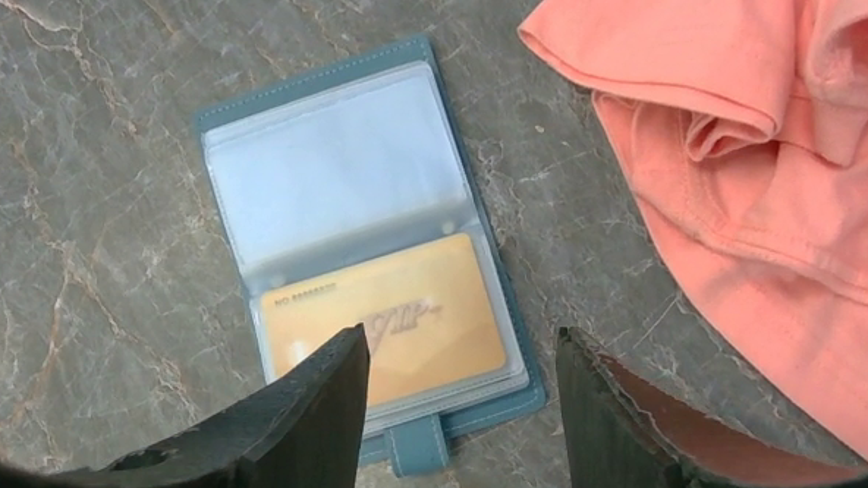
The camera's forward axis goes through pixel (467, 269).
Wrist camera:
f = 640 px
Prompt: What move, in meters along the camera axes (x right, y down, z forward), would bring the gripper's fingertips exactly to the card?
Response: (-0.019, -0.008, 0.092)

